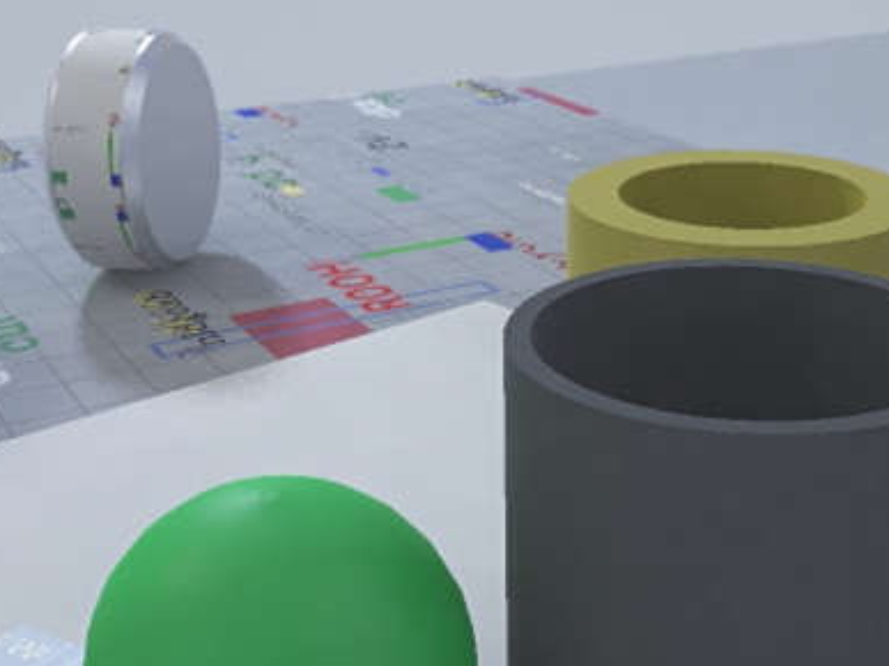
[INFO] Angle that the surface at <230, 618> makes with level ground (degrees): 45 deg
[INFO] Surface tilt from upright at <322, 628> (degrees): 40 deg
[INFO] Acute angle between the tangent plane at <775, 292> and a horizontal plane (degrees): 90 deg
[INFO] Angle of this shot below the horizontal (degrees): 21 deg
